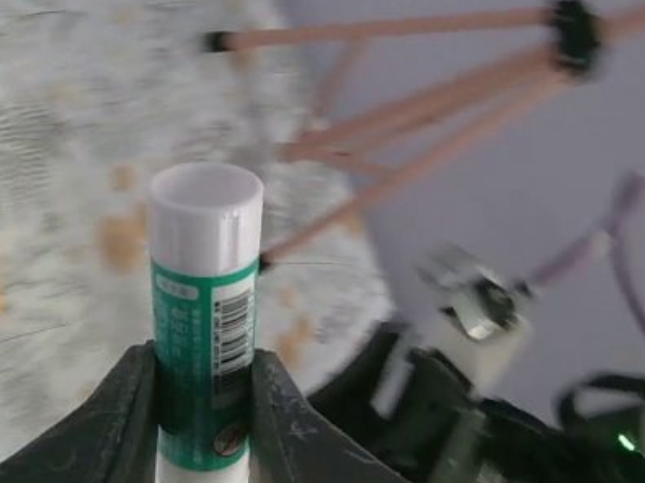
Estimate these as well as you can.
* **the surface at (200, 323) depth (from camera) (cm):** 11.8
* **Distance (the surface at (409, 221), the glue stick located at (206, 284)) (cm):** 77.5
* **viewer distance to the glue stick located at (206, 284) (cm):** 11.5
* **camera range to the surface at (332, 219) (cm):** 61.8
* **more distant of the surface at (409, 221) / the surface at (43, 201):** surface at (409, 221)
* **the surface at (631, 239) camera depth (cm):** 78.4
